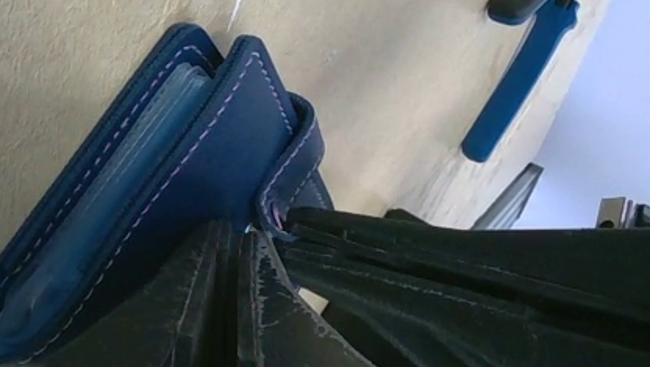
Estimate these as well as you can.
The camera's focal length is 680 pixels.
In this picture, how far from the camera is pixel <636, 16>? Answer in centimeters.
The camera sees pixel <636, 16> at a depth of 71.8 centimeters.
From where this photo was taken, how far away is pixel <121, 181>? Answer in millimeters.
The depth of pixel <121, 181> is 125 millimeters.
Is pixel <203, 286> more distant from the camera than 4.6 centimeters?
yes
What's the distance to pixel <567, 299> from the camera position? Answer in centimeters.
From where the picture was taken, pixel <567, 299> is about 13.8 centimeters away.
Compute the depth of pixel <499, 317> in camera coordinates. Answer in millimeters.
Measured from the camera, pixel <499, 317> is 143 millimeters away.
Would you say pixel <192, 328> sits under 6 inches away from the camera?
yes
